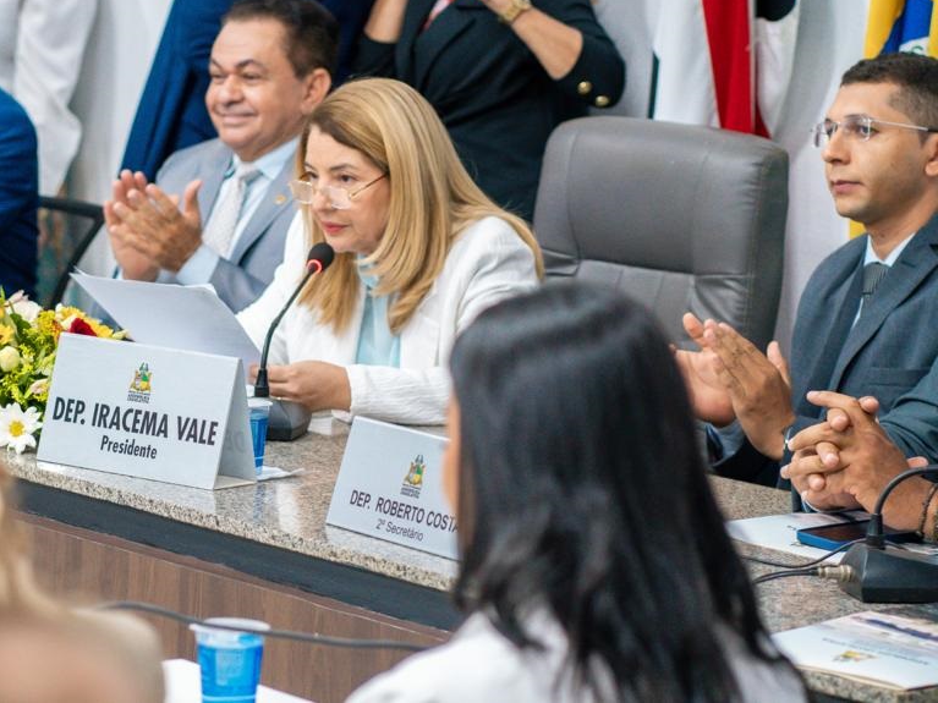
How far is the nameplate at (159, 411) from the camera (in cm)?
458.2
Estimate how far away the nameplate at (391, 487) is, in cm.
407.4
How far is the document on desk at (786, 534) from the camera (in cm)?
431.2
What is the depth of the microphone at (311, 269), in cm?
542.2
